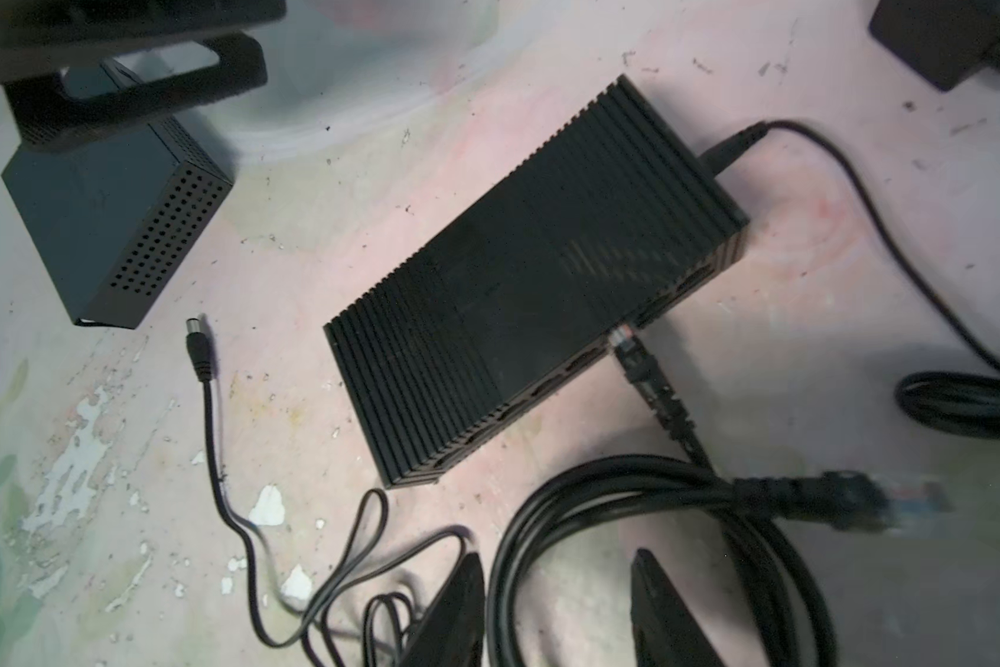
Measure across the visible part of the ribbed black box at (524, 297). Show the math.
True span ≈ 14.1 cm
Edge pixels: (364, 432), (693, 155)
Span in the image = √((693 − 364)² + (432 − 155)²) = 430 px
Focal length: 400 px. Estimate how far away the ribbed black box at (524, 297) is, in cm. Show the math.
Depth = focal length × true span ÷ span in the image = 400 × 14.1 ÷ 430 = 13.1 cm
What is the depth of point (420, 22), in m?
0.21
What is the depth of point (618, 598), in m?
0.13
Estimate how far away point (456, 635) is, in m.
0.07
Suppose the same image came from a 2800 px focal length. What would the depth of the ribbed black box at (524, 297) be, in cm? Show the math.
Depth = focal length × true span ÷ span in the image = 2800 × 14.1 ÷ 430 = 91.8 cm
